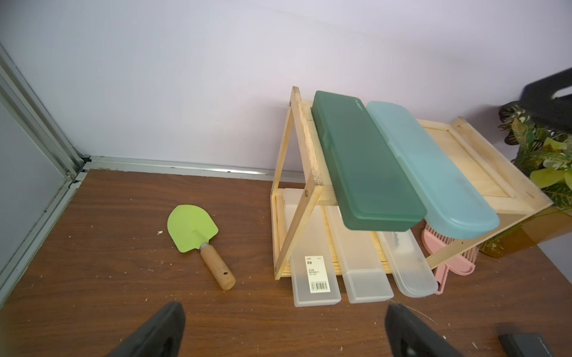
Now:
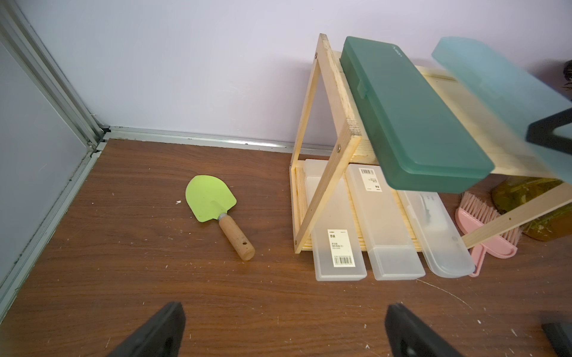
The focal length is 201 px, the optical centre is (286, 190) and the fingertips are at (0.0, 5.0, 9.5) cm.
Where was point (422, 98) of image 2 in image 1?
[375, 150]
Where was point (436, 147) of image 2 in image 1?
[381, 196]
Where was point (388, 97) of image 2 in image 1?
[346, 150]
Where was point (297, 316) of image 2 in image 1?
[277, 343]
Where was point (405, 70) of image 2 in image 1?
[363, 123]
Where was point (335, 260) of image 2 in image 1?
[311, 286]
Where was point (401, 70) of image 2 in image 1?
[360, 124]
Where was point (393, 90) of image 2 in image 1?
[351, 144]
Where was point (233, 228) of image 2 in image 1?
[215, 258]
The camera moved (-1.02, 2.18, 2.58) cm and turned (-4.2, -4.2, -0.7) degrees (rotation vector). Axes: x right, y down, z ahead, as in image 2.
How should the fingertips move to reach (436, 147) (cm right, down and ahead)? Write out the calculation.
In image 1: (381, 196)
Lens distortion: small, but non-square pixels can throw off triangulation
Estimated depth ≈ 14.2 cm
Right of the camera = (x - centre x) * depth / focal length = (436 - 286) * 14.2 / 201 = 10.6 cm
Down from the camera = (y - centre y) * depth / focal length = (147 - 190) * 14.2 / 201 = -3.0 cm
From the fingertips = (right, down, depth) - fingertips = (10.6, -3.0, 14.2) - (0.0, 5.0, 9.5) = (10.6, -8.0, 4.7) cm
Is that point where the fingertips would close? no
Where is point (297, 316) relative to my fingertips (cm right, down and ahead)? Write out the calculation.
In image 1: (277, 343)
Lens distortion: small
With the camera's turn undone = (277, 343) rotated by (4.2, 4.2, 0.7) degrees = (290, 321)
Parallax in x = 290 - 297 = -7 px, too small to triangulate
Estimated depth ≈ 29.0 cm
Right of the camera ≈ 1.6 cm
Down from the camera ≈ 17.0 cm
From the fingertips = (right, down, depth) - fingertips = (1.6, 17.0, 29.0) - (0.0, 5.0, 9.5) = (1.6, 12.0, 19.5) cm
Is that point where the fingertips would close? no
